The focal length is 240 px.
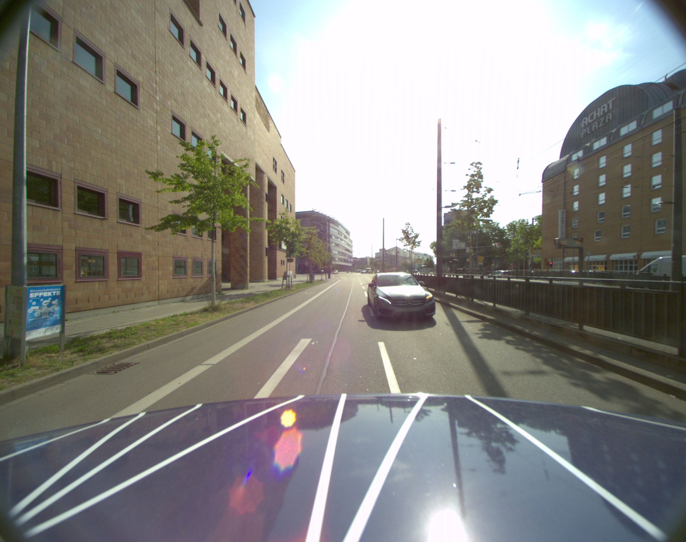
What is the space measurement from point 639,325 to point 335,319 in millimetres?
6809

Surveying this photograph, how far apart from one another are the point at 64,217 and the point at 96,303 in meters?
2.66

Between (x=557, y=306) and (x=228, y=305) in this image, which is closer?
(x=557, y=306)

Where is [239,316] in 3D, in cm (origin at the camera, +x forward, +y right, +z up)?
(909, -396, -161)

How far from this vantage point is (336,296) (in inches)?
608

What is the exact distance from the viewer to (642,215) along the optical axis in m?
31.0

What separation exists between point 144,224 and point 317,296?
9587 millimetres

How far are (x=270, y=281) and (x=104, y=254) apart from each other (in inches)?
897

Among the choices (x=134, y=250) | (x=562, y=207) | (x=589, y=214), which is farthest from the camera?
(x=562, y=207)

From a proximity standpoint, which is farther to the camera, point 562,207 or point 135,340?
point 562,207

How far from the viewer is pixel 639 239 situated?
31.5m

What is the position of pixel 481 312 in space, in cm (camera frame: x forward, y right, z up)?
(788, 448, -128)

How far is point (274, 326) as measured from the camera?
7513mm

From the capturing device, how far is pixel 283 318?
28.7 ft

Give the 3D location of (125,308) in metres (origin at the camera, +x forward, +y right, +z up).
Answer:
(8.57, -7.80, -1.23)

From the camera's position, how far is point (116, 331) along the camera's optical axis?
644 cm

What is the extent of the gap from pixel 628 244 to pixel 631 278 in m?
28.0

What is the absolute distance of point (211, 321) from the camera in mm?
8125

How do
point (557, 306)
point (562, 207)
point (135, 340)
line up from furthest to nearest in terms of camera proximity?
point (562, 207)
point (135, 340)
point (557, 306)

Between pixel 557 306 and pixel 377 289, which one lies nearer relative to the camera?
pixel 557 306

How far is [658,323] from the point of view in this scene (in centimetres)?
331

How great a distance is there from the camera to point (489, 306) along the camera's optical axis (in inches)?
299

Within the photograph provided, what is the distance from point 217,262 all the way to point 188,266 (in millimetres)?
2268
